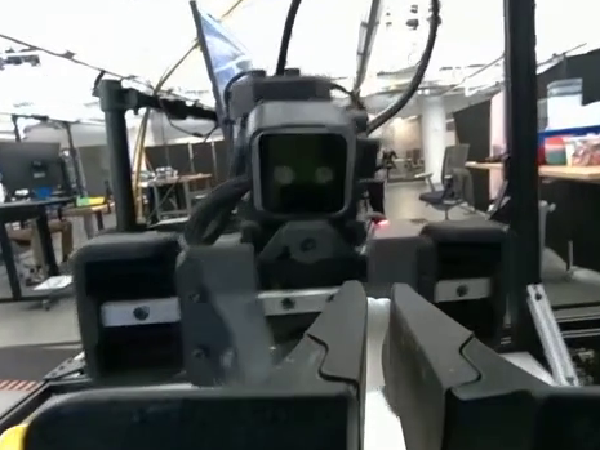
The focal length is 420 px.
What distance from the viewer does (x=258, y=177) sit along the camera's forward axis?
0.184 meters

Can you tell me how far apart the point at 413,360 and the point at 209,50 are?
0.949 m

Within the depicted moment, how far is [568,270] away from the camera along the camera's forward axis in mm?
3109

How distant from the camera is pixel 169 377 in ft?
0.602

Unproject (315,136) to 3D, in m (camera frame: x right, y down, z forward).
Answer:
(0.007, -0.038, 0.179)

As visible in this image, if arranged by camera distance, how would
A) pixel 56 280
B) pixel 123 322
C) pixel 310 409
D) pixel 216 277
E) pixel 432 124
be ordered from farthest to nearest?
pixel 432 124 → pixel 56 280 → pixel 123 322 → pixel 216 277 → pixel 310 409

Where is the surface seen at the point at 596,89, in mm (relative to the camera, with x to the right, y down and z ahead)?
(1988, -910, 2610)

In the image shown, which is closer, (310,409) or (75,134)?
(310,409)

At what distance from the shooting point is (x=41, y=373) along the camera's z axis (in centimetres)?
261.3

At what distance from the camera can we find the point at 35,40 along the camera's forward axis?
3912 mm

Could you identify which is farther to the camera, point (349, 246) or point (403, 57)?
point (403, 57)

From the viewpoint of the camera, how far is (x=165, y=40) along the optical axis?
14.997 feet

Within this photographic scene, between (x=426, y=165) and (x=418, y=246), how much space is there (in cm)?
505.9

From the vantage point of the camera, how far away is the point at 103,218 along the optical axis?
468.5 centimetres

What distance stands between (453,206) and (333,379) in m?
4.656

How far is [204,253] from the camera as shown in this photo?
0.520 feet

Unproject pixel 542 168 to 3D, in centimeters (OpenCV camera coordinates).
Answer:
(129.6, -30.4, 211.5)

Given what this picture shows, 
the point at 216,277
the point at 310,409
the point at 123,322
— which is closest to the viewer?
the point at 310,409

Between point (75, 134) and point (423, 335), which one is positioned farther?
point (75, 134)

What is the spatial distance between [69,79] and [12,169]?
1.774 meters

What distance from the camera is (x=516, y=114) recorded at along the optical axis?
53.9 cm

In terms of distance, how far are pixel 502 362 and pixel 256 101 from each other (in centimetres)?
19.0

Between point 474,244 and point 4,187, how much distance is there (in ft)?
14.204
